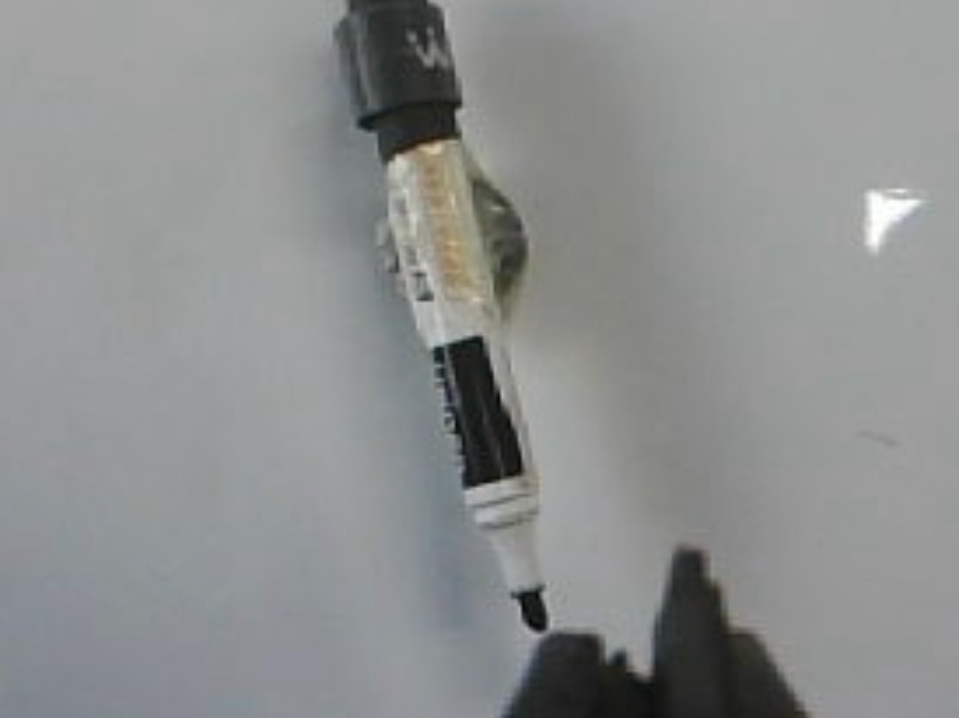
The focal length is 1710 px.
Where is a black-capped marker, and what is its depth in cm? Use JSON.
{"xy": [446, 323], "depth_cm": 33.3}
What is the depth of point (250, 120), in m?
0.363
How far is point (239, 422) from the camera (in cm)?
36.2
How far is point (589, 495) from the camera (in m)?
0.358
